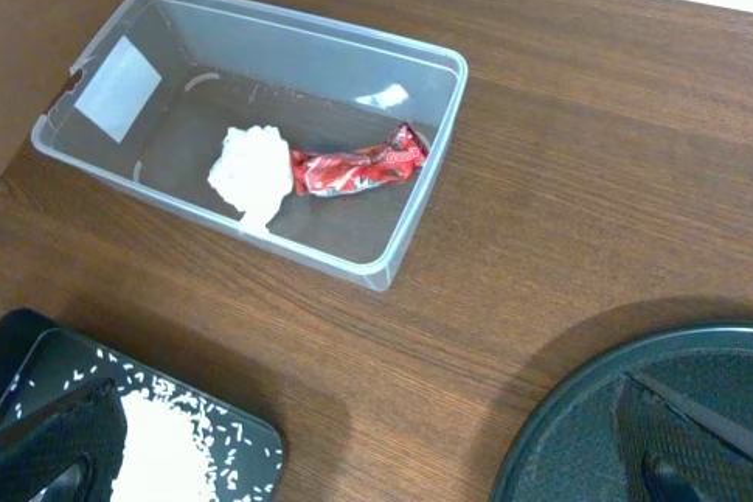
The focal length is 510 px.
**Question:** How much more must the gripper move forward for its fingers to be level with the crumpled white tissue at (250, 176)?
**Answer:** 346 mm

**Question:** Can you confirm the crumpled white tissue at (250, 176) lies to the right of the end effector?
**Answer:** no

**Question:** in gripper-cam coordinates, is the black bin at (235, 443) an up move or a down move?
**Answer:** down

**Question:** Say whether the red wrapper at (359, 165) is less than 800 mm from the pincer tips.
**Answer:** yes

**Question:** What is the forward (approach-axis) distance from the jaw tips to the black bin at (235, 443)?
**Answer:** 198 mm

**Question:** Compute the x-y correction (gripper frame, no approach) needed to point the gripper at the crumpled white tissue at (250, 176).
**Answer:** left by 108 mm / down by 86 mm

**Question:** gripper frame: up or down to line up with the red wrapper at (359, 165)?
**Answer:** down

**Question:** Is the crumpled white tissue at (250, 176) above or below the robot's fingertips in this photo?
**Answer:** above

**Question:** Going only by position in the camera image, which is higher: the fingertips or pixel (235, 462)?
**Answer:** the fingertips

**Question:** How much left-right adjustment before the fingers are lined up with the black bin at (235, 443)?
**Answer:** left by 104 mm

